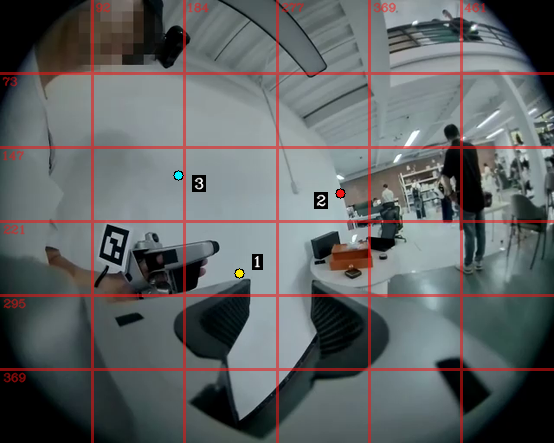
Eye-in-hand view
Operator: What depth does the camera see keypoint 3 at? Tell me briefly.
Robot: Keypoint 3 is at a depth of 42.3 centimetres.
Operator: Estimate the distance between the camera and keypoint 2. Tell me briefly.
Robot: Keypoint 2 sits 242.8 centimetres from the camera.
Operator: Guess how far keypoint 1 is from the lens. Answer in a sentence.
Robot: The distance from the camera to keypoint 1 comes out to 54.2 centimetres.
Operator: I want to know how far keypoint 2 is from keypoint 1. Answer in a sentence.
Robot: Keypoint 1 lies at a distance from keypoint 2 of about 248.1 centimetres.
